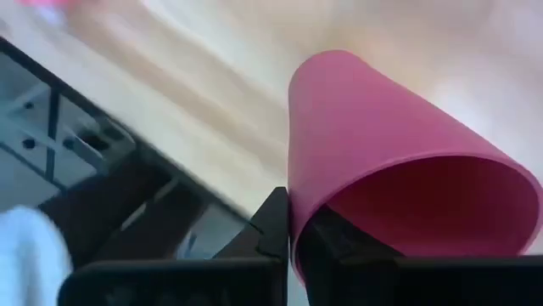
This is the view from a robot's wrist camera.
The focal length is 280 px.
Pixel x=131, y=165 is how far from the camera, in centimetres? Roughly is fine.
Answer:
About 32 cm.
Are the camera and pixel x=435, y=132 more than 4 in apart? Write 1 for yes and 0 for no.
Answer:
0
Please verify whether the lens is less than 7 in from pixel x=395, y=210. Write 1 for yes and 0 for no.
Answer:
1
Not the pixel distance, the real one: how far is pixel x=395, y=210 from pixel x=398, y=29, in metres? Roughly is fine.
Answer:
Close to 0.14 m.
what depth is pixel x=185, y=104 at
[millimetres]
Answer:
Depth: 287 mm.
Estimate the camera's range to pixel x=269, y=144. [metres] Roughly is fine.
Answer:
It's roughly 0.27 m from the lens.
